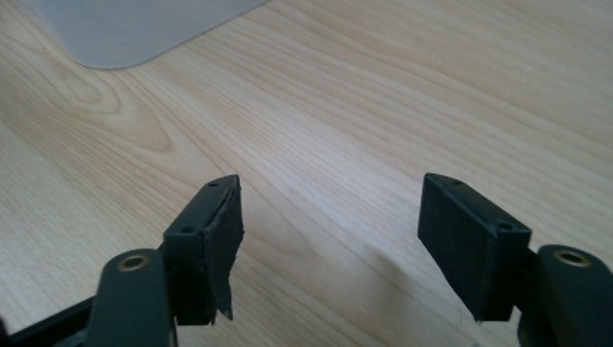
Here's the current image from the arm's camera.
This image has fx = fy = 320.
> From where this photo was taken, how far away is pixel 153,305 (centimeters)? Digits only.
5.3
> Tell me how far into the scene pixel 336,107 sits, measured from the camera. [centimeters] Digits only.
16.1
> Out of pixel 386,281 and pixel 243,175, which one is the farther away?
pixel 243,175
> Judging from the image, how far is pixel 153,305 from pixel 336,107 (centimeters)? Digits only.
12.8
> What's the camera depth reading for pixel 278,197 (centimeters)? Digits only.
13.2
> Of pixel 51,112 and pixel 23,169, which lies nearer to the camera?
pixel 23,169
